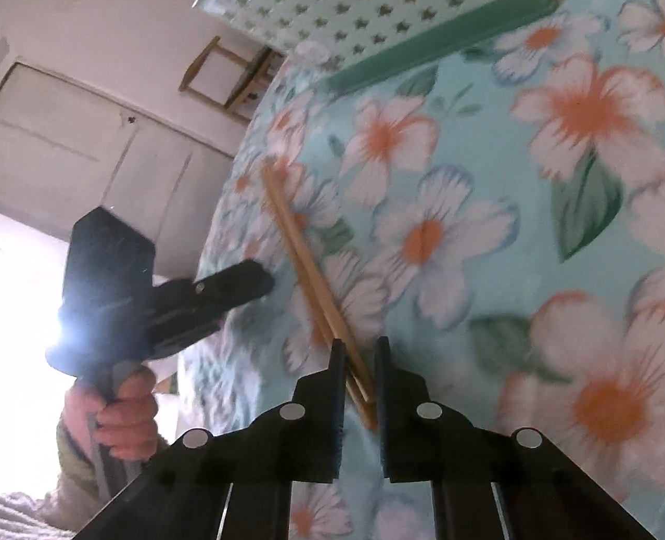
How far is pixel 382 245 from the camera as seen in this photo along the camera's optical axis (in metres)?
0.137

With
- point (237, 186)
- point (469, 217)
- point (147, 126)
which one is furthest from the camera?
point (147, 126)

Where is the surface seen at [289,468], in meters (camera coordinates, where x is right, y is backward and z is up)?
(-0.011, -0.066, -0.047)

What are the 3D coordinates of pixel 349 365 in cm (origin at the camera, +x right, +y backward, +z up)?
(0.7, -12.4, -3.8)

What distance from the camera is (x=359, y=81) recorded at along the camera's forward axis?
0.195 meters

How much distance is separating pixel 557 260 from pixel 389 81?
14.7cm

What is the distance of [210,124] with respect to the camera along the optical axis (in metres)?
1.600

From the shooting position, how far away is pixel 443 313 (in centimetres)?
10.5

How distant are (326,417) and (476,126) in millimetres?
123

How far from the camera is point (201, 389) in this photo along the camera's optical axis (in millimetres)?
259

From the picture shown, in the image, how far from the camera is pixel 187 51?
139.0 cm

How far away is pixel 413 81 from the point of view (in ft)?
0.500

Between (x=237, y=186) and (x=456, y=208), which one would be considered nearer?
(x=456, y=208)

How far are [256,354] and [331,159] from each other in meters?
0.128

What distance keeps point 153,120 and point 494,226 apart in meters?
1.997

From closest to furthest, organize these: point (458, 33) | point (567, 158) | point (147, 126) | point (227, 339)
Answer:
point (567, 158), point (458, 33), point (227, 339), point (147, 126)

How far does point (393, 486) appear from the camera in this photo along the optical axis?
3.74 inches

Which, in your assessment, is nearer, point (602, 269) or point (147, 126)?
point (602, 269)

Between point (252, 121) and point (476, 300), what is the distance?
0.410m

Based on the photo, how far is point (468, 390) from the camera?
8.9 cm

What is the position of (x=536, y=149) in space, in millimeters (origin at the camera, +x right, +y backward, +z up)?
(72, -92, 44)

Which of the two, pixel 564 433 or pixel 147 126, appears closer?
pixel 564 433

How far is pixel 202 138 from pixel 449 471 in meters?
1.988
